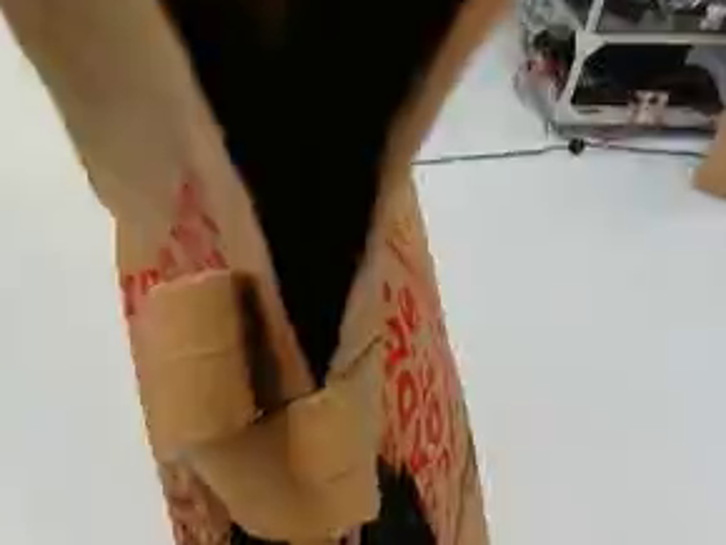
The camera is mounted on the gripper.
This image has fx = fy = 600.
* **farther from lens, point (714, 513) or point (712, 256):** point (712, 256)
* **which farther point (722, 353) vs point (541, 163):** point (541, 163)
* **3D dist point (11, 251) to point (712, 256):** 1.9 m
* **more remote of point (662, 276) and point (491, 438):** point (662, 276)
